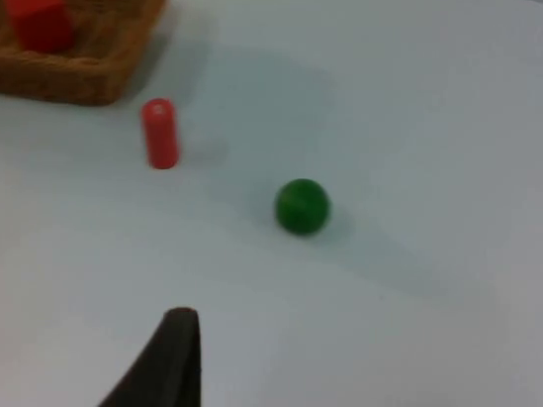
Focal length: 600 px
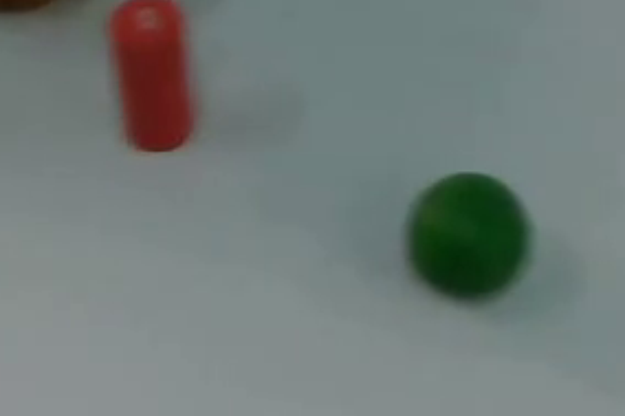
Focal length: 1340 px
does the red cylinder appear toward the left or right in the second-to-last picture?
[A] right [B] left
[B] left
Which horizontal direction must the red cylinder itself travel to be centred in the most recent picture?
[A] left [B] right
[B] right
